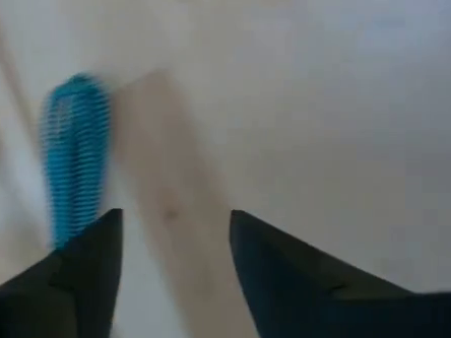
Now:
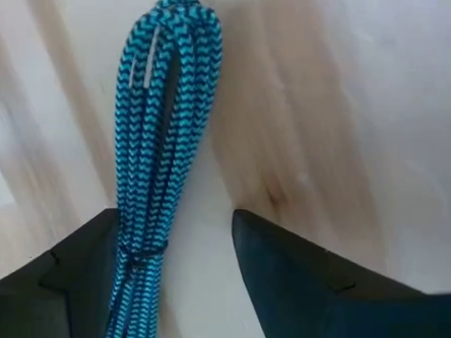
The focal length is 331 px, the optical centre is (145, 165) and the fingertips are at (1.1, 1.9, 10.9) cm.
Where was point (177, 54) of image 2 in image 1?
[77, 110]
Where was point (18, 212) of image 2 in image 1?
[0, 236]
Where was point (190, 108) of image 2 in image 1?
[90, 146]
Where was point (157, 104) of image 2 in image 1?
[67, 143]
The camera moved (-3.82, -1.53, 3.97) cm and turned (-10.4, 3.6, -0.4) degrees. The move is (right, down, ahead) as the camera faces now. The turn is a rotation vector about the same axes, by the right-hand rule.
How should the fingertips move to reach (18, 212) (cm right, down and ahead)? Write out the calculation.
Same point in image 1: (0, 236)
Lens distortion: small
Without the rotation = (0, 236) rotated by (10.4, -3.6, 0.4) degrees = (-22, 175)
Disparity in x = -22 - 18 = -40 px
Pixels from centre = -22 - 145 = -167 px
Depth = (focal length * move right - pixels from centre * move ahead) / disparity = (331 * (-3.82) - (-167) * 3.97) / (-40) = (-1264.42 - (-662.99)) / (-40) = -601.43 / (-40) = 15.0 cm
Right of the camera = (x - centre x) * depth / focal length = (18 - 145) * 15.0 / 331 = -5.8 cm
Down from the camera = (y - centre y) * depth / focal length = (212 - 165) * 15.0 / 331 = 2.1 cm
From the fingertips = (right, down, depth) - fingertips = (-5.8, 2.1, 15.0) - (1.1, 1.9, 10.9) = (-6.9, 0.2, 4.1) cm
Is that point where the fingertips would close? no
